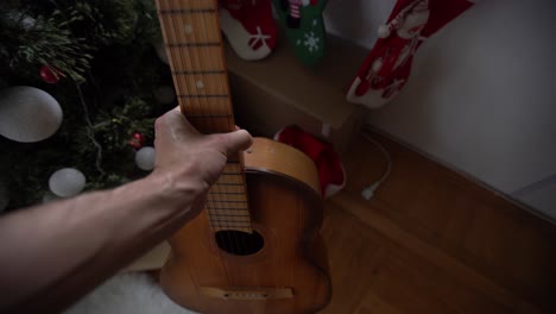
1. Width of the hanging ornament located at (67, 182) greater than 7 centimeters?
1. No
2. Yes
1
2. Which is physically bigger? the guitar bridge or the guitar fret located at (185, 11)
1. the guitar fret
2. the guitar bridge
2
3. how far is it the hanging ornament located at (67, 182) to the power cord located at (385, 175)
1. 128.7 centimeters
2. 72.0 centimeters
2
